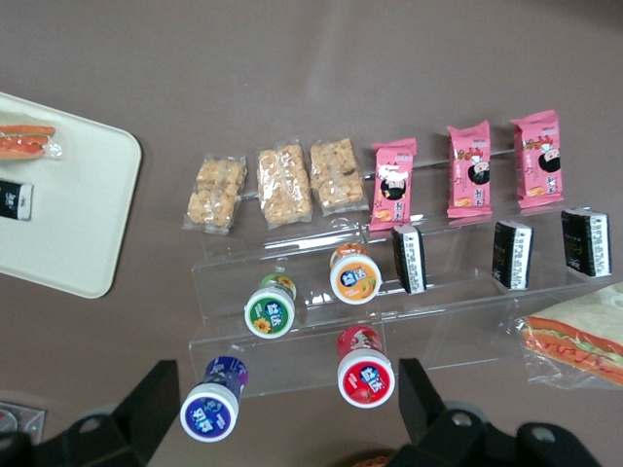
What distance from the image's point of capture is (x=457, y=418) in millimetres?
95

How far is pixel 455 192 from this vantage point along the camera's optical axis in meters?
0.495

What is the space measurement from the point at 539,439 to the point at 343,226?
1.583 ft

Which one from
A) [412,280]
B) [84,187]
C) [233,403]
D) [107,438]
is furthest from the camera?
[84,187]

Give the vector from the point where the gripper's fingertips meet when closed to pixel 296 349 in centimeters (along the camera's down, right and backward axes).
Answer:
(13.1, -2.1, -44.3)

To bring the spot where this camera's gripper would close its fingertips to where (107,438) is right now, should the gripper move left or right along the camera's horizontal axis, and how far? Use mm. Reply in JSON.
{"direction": "left", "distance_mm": 41}

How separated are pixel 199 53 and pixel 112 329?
44.8 centimetres

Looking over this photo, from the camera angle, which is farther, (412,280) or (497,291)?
(497,291)

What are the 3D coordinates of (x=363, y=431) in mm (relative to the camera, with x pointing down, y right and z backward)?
(327, 79, -618)

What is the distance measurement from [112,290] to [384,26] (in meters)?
0.570

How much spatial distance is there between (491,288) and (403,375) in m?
0.503

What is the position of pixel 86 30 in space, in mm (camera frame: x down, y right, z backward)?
(-293, -330, -534)

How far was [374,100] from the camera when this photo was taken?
54.2cm

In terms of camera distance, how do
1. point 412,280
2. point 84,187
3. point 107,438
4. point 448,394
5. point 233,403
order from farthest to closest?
point 448,394
point 84,187
point 412,280
point 233,403
point 107,438

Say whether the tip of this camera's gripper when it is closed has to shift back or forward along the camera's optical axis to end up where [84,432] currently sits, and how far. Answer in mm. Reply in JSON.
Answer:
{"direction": "back", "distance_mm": 63}

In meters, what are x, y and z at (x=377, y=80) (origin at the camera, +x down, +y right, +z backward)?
(-0.222, 0.088, -0.538)

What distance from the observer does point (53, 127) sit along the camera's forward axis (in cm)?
54.9

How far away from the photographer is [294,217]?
515 millimetres

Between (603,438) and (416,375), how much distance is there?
71.9cm

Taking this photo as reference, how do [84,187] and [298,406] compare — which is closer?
[84,187]

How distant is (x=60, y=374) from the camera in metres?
0.610

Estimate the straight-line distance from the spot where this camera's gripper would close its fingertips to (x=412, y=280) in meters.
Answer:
0.308

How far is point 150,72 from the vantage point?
541 millimetres

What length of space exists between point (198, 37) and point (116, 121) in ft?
0.564

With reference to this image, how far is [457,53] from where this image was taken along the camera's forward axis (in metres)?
0.531

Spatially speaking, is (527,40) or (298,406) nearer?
(527,40)

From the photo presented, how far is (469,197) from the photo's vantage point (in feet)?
1.623
